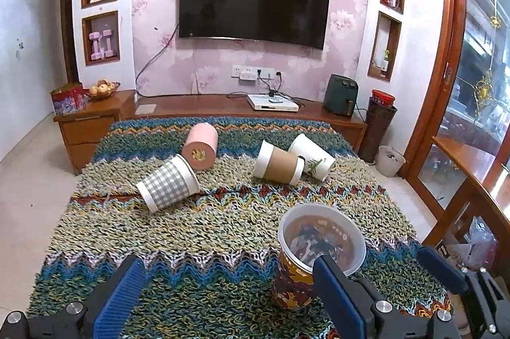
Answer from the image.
Physically, the cup at x=172, y=182 is about 8.6 centimetres in length.
From the image, the width of the cup at x=172, y=182 is estimated at 6.0 centimetres.
